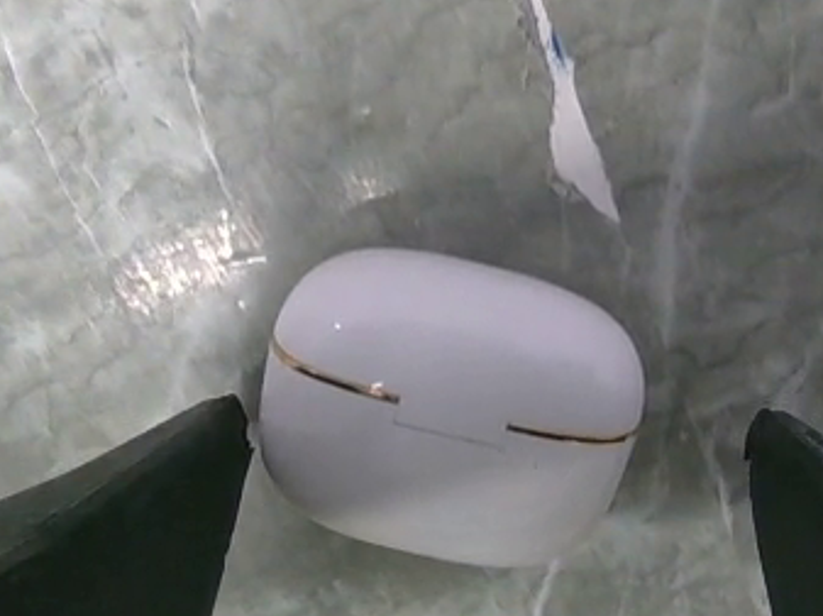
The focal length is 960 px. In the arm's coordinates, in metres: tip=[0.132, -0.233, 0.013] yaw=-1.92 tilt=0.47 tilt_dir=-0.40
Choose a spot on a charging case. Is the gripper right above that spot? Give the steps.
Charging case: pixel (453, 404)
Where the gripper would land: (496, 425)
Offset right in the picture: about -0.005 m
Offset up in the picture: about 0.014 m
Picture right, in the arm's axes = (cos(yaw), sin(yaw)) = (cos(-1.92), sin(-1.92)) = (-0.342, -0.940)
Picture up, in the arm's axes = (-sin(yaw), cos(yaw)) = (0.940, -0.342)
Move = offset right * picture right + offset up * picture up = -0.005 * (-0.342, -0.940) + 0.014 * (0.940, -0.342) = (0.015, 0.000) m
Goal = tip + move = (0.132, -0.233) + (0.015, 0.000) = (0.147, -0.233) m
Distance to move = sqrt(0.015^2 + 0.000^2) = 0.015 m
Lined up (within 0.02 m)? 0.015 < 0.02, so yes
